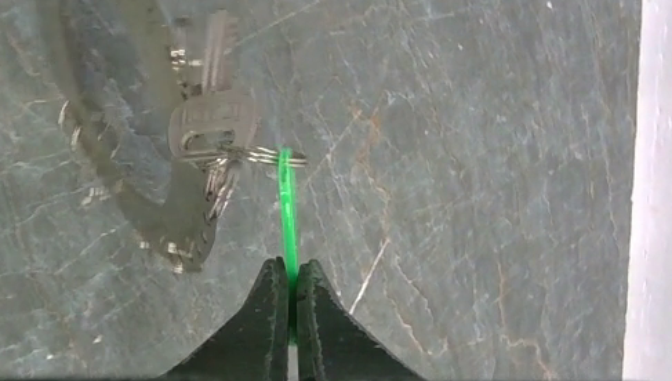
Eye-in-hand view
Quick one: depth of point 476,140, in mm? Looks like 433 millimeters.
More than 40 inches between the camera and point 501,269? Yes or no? No
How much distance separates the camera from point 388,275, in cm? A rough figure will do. Its depth is about 41 centimeters.
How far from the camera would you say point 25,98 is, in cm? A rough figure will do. It's roughly 26 centimeters from the lens.
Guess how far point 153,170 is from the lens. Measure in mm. That's 301 millimeters.
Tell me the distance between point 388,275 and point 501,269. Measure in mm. Best guess: 116 millimeters.
